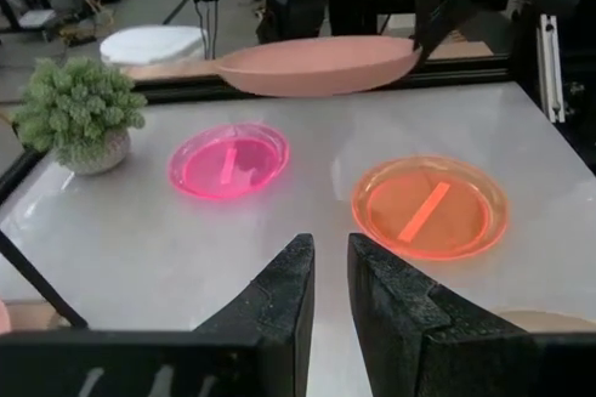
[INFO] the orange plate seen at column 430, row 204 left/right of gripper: right
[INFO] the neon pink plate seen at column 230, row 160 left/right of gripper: left
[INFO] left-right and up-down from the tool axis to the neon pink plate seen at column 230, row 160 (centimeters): left by 10.1; down by 8.8
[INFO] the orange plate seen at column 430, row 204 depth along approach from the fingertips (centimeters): 30.1
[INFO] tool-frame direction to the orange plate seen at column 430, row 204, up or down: down
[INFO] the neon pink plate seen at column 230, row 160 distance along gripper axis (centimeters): 41.4
